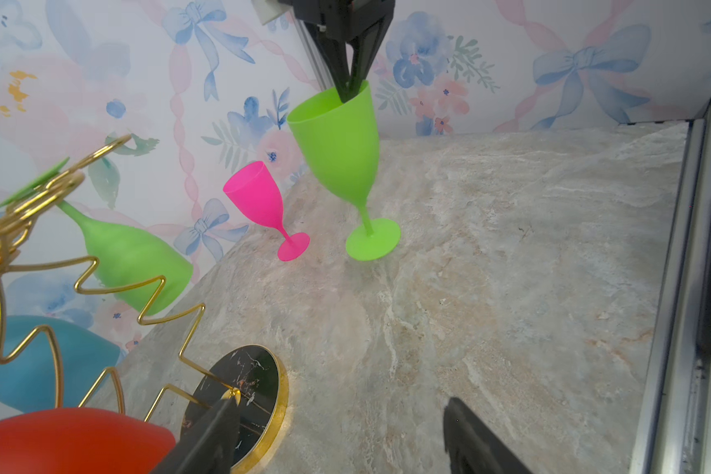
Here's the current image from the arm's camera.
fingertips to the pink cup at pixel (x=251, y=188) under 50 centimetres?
yep

